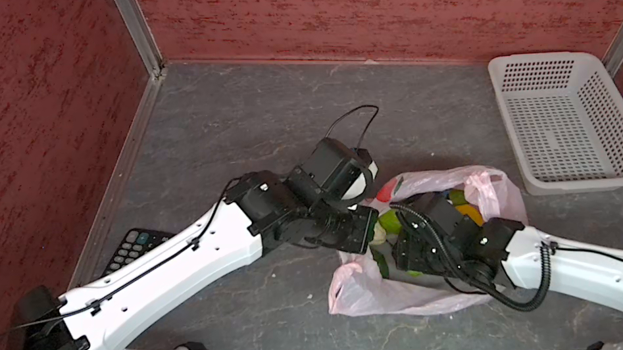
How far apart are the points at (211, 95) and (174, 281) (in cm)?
77.4
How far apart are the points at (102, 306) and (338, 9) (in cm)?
84.1
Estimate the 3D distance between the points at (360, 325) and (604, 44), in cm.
92.9
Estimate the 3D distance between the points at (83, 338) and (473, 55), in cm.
106.0
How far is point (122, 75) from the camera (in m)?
1.123
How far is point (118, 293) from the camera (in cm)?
43.1
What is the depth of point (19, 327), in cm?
42.1
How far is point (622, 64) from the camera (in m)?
1.240
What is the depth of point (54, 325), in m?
0.455
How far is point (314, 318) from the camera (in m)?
0.841
